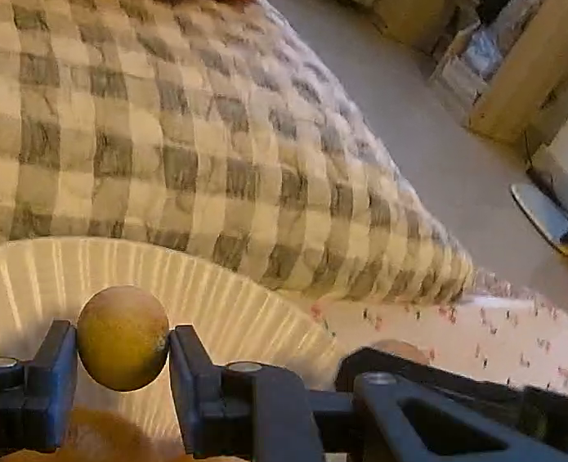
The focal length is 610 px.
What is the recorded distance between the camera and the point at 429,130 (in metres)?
1.736

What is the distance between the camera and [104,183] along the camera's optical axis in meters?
0.231

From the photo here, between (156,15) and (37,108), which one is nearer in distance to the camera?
(37,108)

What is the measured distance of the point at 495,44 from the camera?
70.98 inches

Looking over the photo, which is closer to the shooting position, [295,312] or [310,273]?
[295,312]

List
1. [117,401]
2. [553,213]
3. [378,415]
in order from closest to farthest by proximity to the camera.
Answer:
[378,415] → [117,401] → [553,213]

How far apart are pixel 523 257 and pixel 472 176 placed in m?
0.307

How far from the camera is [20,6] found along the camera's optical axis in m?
0.244

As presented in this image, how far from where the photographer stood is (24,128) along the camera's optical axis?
0.212 m

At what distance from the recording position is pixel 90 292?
0.195m

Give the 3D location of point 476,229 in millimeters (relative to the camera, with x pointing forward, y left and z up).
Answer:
(1415, -467, 0)

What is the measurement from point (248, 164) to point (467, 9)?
211.1 centimetres

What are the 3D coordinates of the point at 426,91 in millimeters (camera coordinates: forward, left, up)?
(1980, -492, 450)

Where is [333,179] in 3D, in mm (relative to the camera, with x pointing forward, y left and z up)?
(309, -26, 26)

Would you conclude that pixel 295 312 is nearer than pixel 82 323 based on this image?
No

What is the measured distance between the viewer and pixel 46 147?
0.217 meters

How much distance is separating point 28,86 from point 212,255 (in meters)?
0.107

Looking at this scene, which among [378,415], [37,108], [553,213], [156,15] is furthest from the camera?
[553,213]

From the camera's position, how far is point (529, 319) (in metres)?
0.437

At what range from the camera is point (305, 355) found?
0.738ft

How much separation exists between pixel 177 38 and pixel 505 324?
290mm

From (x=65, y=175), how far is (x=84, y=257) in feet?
0.143

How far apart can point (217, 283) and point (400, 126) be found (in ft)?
4.921
